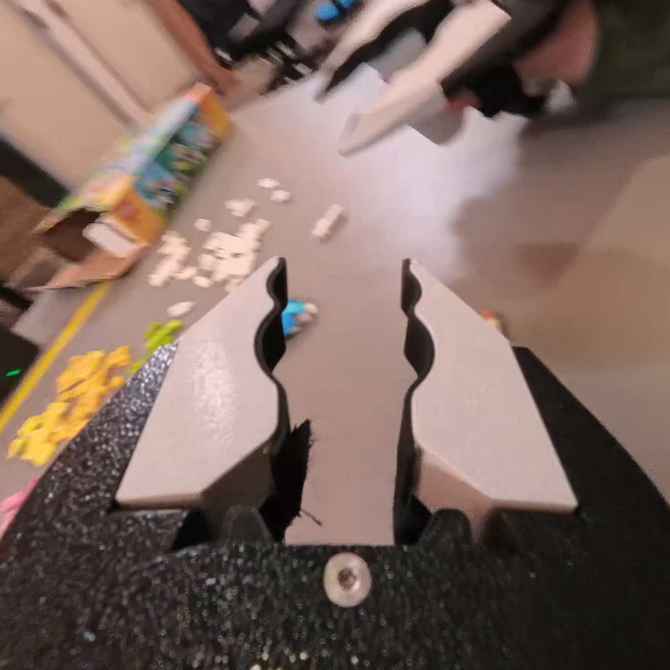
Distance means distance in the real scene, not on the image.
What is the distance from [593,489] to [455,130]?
226 millimetres

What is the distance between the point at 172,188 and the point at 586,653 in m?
0.567

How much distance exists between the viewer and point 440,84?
18.5 cm

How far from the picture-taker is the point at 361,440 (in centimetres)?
20.7

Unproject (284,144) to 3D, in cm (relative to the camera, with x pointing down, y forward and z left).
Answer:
(-23.0, 45.4, 5.9)

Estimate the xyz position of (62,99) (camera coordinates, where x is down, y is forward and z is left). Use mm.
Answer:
(-2145, 3453, 2443)

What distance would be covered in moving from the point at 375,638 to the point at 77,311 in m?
0.538

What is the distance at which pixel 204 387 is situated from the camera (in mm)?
84

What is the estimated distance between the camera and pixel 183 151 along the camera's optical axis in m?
0.520

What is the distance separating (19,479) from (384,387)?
325mm

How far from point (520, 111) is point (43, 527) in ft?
0.992

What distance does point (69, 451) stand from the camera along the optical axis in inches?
2.85

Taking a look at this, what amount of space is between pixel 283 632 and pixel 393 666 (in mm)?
12

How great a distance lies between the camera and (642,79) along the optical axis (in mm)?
205

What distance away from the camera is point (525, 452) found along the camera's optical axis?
71mm

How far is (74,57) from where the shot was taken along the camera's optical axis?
342.1 centimetres

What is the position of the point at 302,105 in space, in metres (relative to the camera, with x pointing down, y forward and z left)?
(-0.302, 0.491, 0.041)

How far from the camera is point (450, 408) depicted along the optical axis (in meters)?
0.079
